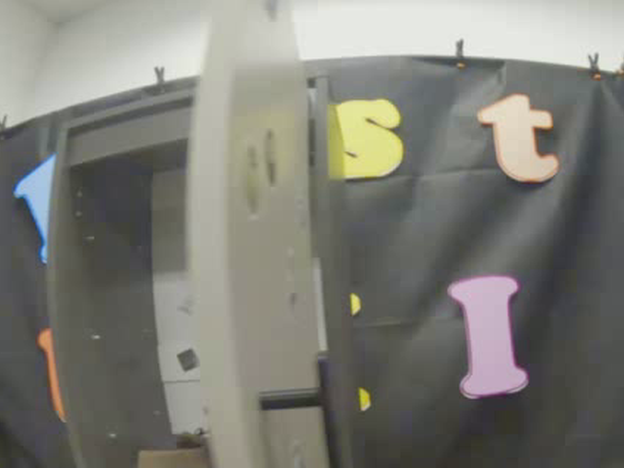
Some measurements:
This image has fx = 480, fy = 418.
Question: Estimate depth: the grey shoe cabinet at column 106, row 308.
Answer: Looks like 709 mm.

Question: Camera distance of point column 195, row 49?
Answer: The depth is 1423 mm.

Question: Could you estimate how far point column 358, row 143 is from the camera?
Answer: It's roughly 1220 mm from the lens.

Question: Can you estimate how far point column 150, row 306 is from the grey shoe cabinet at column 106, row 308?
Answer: Roughly 150 mm.

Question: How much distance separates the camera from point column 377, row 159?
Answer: Point column 377, row 159 sits about 1200 mm away.

